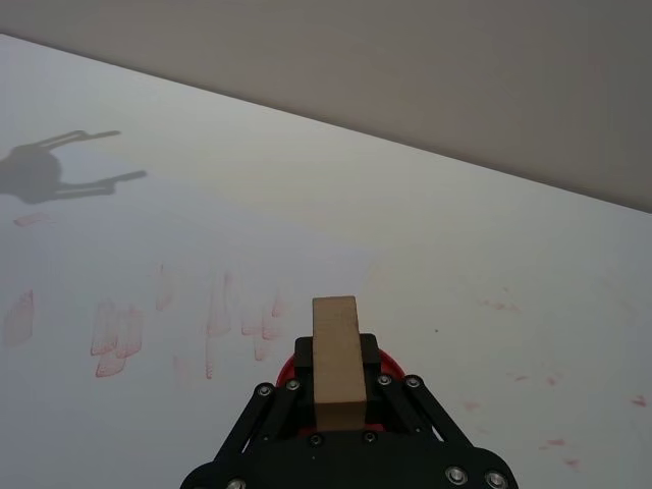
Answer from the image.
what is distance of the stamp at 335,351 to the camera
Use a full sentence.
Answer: The distance between the lens and the stamp at 335,351 is 14.7 centimetres.
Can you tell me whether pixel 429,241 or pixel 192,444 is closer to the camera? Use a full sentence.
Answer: Between pixel 429,241 and pixel 192,444, the lens is nearest to pixel 192,444.
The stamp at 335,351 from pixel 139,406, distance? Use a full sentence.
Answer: The 3D distance between the stamp at 335,351 and pixel 139,406 comes to 10.3 centimetres.
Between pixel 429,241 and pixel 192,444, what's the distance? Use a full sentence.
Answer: From pixel 429,241 to pixel 192,444 it is 20.2 centimetres.
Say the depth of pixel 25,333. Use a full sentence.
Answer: The distance from the camera to pixel 25,333 comes out to 20.7 centimetres.
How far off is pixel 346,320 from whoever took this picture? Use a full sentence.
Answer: The distance from the camera to pixel 346,320 is 15.6 centimetres.
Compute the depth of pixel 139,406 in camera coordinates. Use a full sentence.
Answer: From the viewpoint of this photo, pixel 139,406 is 18.3 centimetres away.
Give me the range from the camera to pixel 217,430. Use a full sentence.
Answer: The distance from the camera to pixel 217,430 is 17.8 centimetres.
